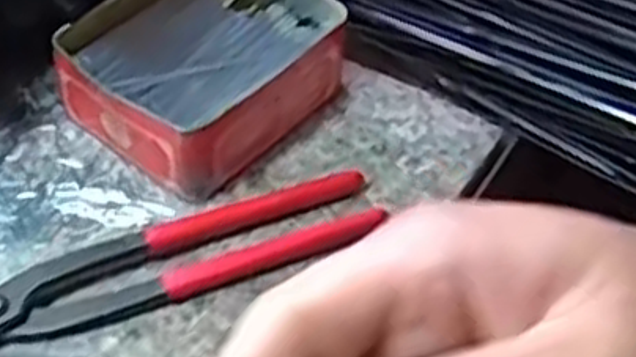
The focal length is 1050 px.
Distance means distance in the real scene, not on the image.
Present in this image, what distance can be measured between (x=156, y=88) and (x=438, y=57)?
0.157 metres

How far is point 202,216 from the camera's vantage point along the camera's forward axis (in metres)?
0.482

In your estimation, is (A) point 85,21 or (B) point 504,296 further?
(A) point 85,21

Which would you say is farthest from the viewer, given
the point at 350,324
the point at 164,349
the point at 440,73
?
the point at 440,73

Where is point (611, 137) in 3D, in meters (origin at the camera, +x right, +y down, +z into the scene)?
(0.145, -0.020, 0.523)

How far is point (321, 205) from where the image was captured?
49.5cm

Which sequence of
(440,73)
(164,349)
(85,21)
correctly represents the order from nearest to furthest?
(164,349)
(85,21)
(440,73)

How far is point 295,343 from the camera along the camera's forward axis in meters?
0.201

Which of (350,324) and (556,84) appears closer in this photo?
(350,324)

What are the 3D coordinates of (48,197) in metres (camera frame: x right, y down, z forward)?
(-0.127, 0.009, 0.493)

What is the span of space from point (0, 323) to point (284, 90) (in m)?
0.177

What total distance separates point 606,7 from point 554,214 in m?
0.378

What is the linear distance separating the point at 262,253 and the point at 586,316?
287mm

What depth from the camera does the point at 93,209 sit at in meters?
0.488

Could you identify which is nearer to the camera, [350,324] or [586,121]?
[350,324]

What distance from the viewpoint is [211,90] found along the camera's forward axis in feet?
1.627

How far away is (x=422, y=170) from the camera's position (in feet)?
1.688

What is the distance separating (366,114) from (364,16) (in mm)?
82

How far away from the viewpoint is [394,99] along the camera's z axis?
1.786 ft

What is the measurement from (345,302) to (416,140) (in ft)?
1.079

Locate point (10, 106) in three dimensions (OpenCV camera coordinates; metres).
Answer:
(-0.156, -0.037, 0.530)

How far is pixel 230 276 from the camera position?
467 mm

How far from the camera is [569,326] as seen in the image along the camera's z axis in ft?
0.640
